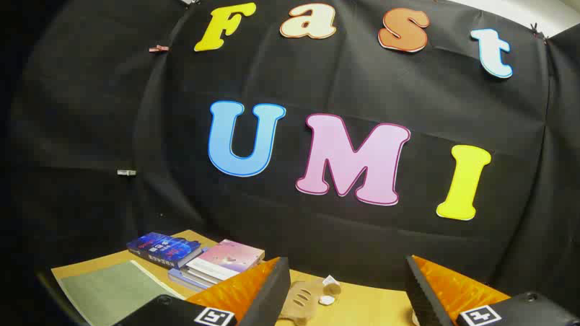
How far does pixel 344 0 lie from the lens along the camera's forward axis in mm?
783

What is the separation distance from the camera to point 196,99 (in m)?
0.990

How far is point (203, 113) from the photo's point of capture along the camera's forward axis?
0.976 m

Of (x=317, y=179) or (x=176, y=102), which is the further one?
(x=176, y=102)

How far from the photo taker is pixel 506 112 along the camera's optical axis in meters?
0.588

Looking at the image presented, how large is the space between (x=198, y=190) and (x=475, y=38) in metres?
1.395

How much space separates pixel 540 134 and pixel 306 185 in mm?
984

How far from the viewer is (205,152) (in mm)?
973

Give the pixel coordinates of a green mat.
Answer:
[107, 292]

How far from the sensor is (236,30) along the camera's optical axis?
934mm

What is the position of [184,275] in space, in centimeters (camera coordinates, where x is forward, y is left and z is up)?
(57.6, 33.7, -36.3)

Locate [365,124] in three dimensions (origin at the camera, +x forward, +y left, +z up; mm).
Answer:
(760, -250, 151)

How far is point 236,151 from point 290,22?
0.655 metres

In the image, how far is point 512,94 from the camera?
571 mm

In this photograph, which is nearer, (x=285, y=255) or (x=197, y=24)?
(x=285, y=255)

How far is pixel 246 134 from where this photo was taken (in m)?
0.902

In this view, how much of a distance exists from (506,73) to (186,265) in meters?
1.371
